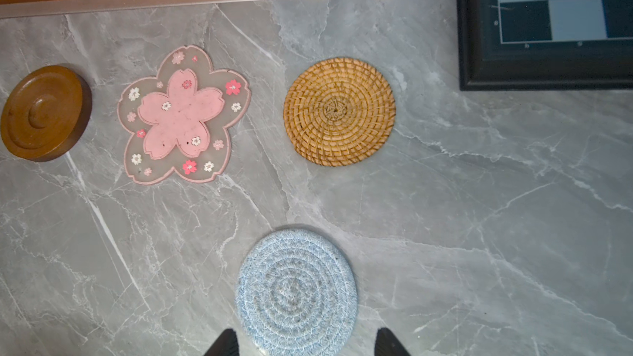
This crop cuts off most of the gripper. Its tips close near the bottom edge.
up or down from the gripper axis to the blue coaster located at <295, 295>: down
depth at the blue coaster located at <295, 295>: 21.4 cm
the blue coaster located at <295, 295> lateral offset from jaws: left by 0.7 cm
